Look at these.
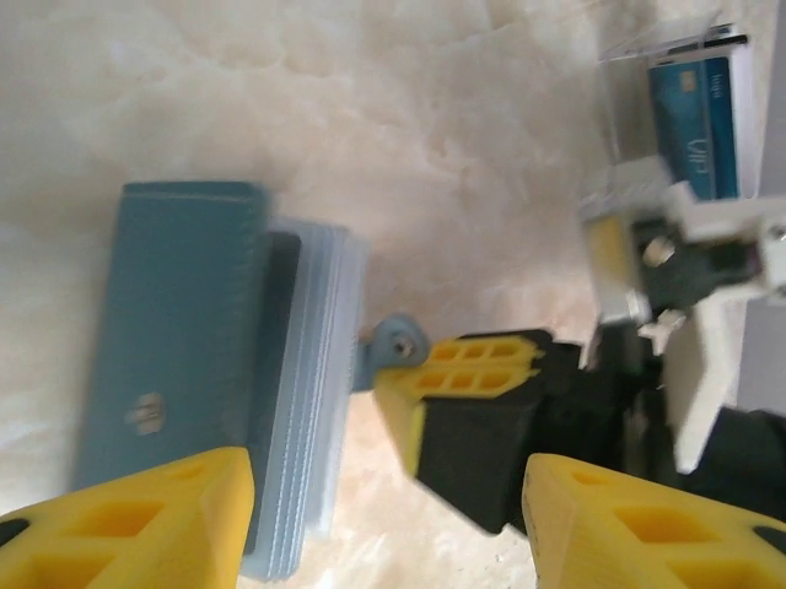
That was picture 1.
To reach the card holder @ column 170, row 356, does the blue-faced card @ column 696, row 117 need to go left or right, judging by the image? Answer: Left.
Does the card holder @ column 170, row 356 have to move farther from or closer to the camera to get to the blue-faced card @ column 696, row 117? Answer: Farther.
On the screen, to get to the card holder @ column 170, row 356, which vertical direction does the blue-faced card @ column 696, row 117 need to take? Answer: Down.
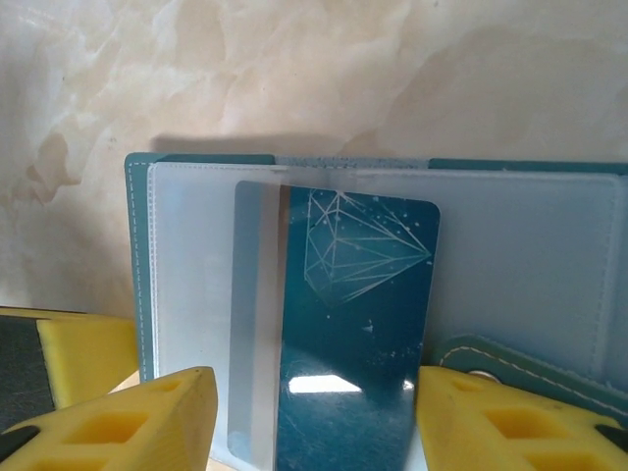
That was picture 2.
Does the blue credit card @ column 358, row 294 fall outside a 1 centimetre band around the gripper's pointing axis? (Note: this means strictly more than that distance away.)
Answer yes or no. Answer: Yes.
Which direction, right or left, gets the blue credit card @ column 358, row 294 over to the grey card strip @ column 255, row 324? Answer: Left.
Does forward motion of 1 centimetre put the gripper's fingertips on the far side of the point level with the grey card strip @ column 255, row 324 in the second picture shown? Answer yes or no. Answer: No.
